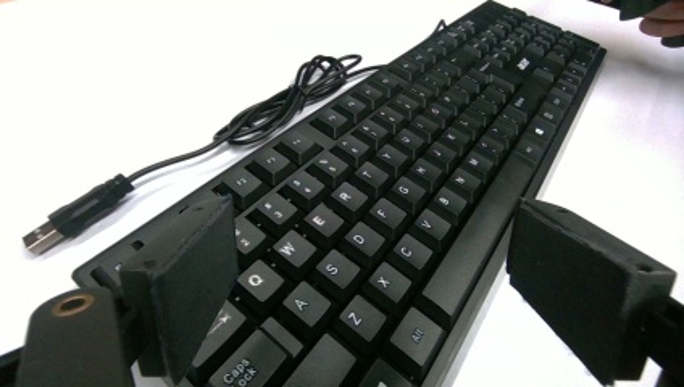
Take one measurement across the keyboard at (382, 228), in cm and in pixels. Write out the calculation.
True span ≈ 14.1 cm
Edges: (307, 116), (463, 349)
Span in pixels = √((463 − 307)² + (349 − 116)²) = 280 px
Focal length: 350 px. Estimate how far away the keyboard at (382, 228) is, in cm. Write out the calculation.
Depth = focal length × true span / span in pixels = 350 × 14.1 / 280 = 17.6 cm
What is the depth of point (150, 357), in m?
0.063
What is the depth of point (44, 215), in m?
0.160
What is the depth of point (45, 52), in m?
0.242
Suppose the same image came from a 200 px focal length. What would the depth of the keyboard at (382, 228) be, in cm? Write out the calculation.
Depth = focal length × true span / span in pixels = 200 × 14.1 / 280 = 10.1 cm
